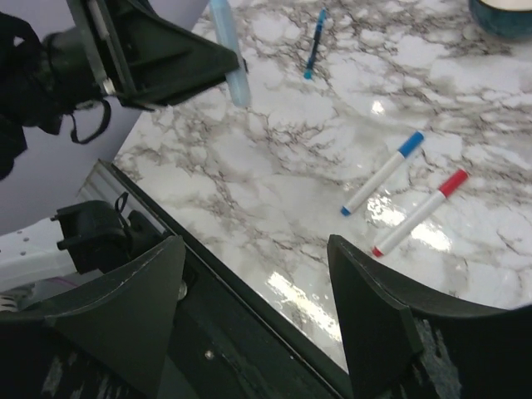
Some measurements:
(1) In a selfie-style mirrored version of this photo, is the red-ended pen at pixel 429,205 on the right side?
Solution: No
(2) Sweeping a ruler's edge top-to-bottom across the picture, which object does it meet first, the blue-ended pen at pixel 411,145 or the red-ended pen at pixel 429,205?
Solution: The blue-ended pen
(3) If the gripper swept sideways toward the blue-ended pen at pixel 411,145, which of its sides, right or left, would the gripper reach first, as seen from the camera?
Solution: Left
